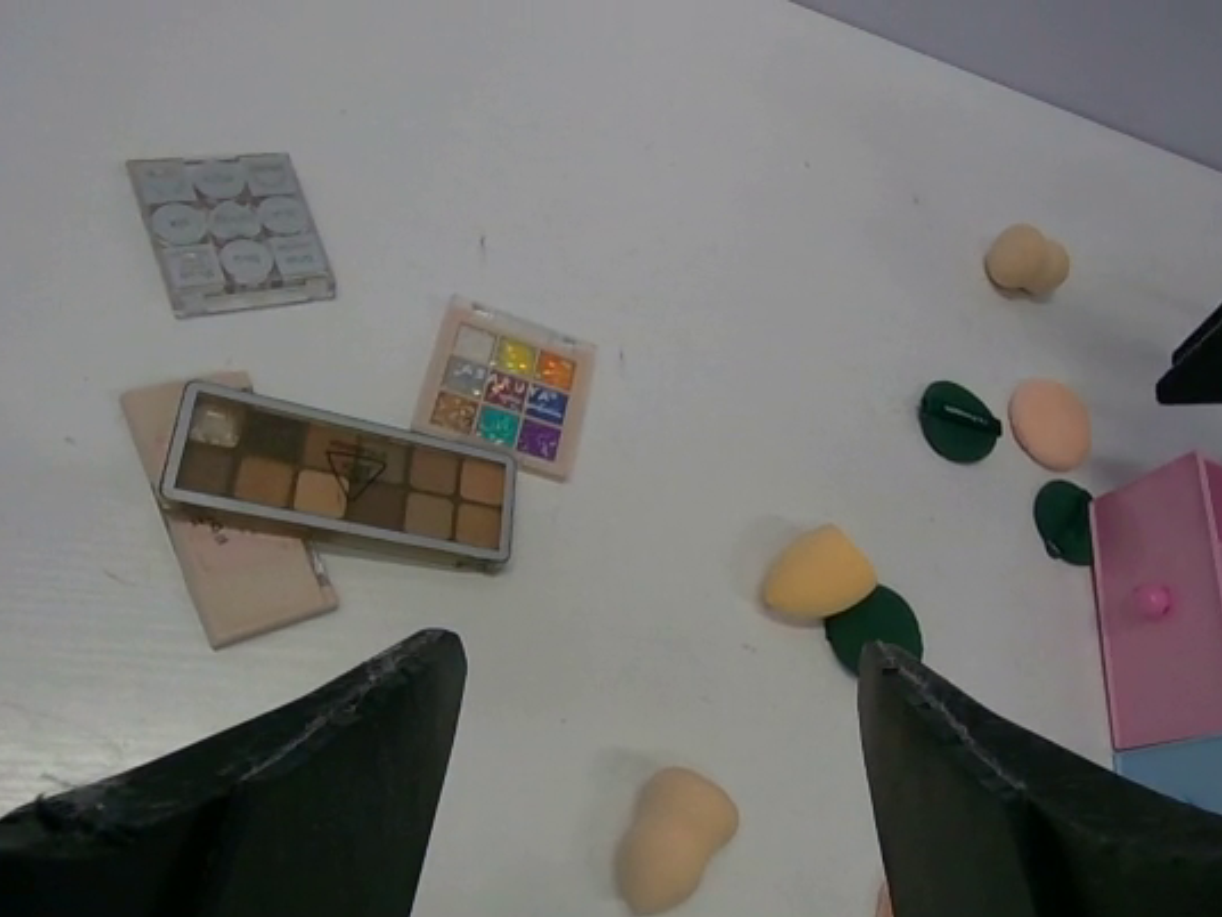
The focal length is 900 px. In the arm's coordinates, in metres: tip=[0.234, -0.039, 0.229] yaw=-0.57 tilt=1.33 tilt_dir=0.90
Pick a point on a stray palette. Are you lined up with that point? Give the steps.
Stray palette: pixel (258, 457)
Going straight down, the gripper lands at: (441, 820)
Gap right in the picture ≈ -0.087 m
Gap up in the picture ≈ 0.124 m
Picture right, in the arm's axes = (cos(yaw), sin(yaw)) = (cos(-0.57), sin(-0.57)) = (0.842, -0.540)
Picture up, in the arm's axes = (-sin(yaw), cos(yaw)) = (0.540, 0.842)
Move = gap right × picture right + gap up × picture up = -0.087 × (0.842, -0.540) + 0.124 × (0.540, 0.842) = (-0.006, 0.151) m
New position = tip + move = (0.234, -0.039) + (-0.006, 0.151) = (0.228, 0.112) m
Distance to move = √((-0.006)² + 0.151²) = 0.151 m
Lined up (within 0.02 m)? 0.151 ≥ 0.02, so no
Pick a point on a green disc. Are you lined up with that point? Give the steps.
Green disc: pixel (881, 617)
Going straight down, the gripper lands at: (441, 820)
Gap right in the picture ≈ 0.199 m
Gap up in the picture ≈ 0.108 m
Picture right, in the arm's axes = (cos(yaw), sin(yaw)) = (cos(-0.57), sin(-0.57)) = (0.842, -0.540)
Picture up, in the arm's axes = (-sin(yaw), cos(yaw)) = (0.540, 0.842)
Move = gap right × picture right + gap up × picture up = 0.199 × (0.842, -0.540) + 0.108 × (0.540, 0.842) = (0.226, -0.017) m
New position = tip + move = (0.234, -0.039) + (0.226, -0.017) = (0.460, -0.056) m
Distance to move = √(0.226² + (-0.017)²) = 0.227 m
Lined up (within 0.02 m)? 0.227 ≥ 0.02, so no
